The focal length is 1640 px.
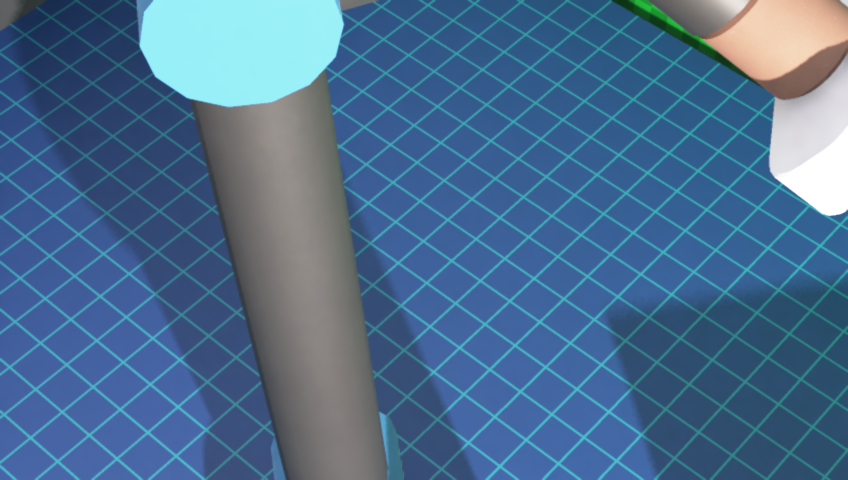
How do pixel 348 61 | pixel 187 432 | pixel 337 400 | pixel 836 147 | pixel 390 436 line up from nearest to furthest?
1. pixel 836 147
2. pixel 337 400
3. pixel 390 436
4. pixel 187 432
5. pixel 348 61

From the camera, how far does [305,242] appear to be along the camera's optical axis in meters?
0.570

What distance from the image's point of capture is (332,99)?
106.1cm

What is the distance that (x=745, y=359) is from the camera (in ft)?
3.071

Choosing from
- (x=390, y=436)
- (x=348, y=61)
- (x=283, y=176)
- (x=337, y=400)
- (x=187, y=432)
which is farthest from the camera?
(x=348, y=61)

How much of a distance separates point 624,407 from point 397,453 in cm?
20.1

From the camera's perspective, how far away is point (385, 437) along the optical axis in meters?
0.750

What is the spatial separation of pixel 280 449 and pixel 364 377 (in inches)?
2.54

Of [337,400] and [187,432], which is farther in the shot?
[187,432]

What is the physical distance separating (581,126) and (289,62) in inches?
22.80

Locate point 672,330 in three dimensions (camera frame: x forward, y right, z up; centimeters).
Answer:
(94.8, 14.3, -5.2)

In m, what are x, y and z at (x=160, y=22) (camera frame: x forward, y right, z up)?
(0.468, -0.075, 0.062)

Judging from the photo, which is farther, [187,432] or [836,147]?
[187,432]

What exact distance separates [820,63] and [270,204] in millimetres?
214

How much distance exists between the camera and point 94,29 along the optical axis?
1.100 m

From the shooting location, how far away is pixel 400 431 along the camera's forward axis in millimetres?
903

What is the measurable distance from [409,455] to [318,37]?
44.8 centimetres

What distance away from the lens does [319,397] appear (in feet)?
2.112

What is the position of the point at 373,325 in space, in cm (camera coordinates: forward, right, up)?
(94.8, -2.9, -4.9)

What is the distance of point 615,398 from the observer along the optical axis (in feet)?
3.012

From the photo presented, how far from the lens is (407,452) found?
2.933 feet

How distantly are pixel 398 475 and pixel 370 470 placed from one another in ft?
0.138
